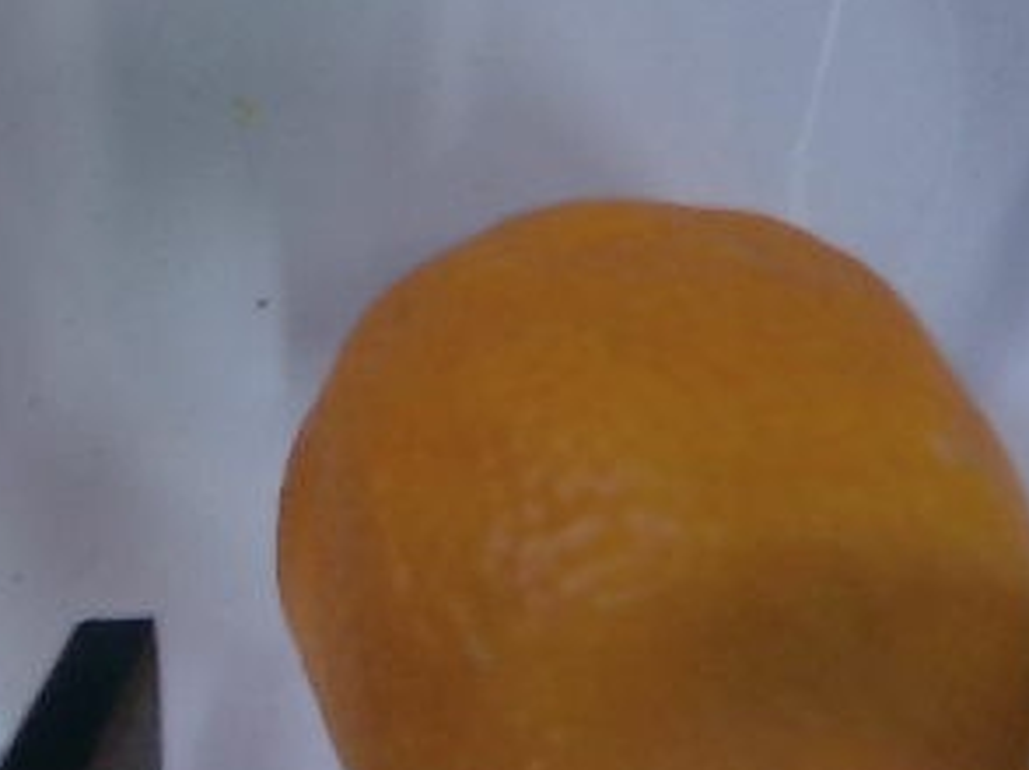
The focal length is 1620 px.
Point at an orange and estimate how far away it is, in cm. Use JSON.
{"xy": [663, 561], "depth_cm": 12.7}
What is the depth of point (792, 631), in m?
0.129
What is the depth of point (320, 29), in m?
0.166
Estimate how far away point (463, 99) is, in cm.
17.2
